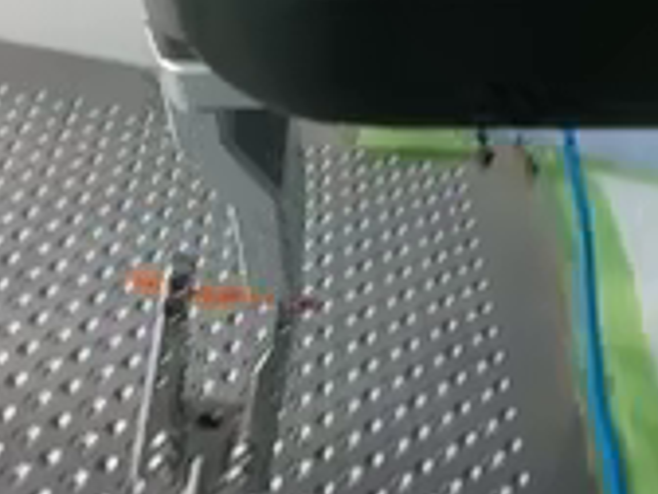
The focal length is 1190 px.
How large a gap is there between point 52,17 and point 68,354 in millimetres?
756

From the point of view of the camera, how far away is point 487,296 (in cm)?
58.8

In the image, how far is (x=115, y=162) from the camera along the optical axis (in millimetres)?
628

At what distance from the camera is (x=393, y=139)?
0.71 m

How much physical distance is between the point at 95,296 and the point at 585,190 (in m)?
0.31

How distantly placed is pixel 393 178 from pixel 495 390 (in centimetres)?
18.4

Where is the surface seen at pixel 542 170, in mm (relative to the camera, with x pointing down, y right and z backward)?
(-47, 131, -722)

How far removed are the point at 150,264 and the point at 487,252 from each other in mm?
179

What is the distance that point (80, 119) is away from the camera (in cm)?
66.1

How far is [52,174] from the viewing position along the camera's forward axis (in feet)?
1.99

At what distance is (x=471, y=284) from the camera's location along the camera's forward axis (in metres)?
0.59

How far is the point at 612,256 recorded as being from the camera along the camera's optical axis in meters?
0.65

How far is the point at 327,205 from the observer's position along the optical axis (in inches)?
24.88

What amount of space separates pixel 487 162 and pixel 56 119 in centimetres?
25.0

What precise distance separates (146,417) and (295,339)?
25.1 cm

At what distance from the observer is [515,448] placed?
49.6 centimetres

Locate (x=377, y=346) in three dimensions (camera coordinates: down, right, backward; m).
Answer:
(0.045, 0.022, -0.534)

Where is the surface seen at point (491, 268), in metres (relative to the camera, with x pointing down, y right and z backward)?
(0.011, 0.084, -0.611)
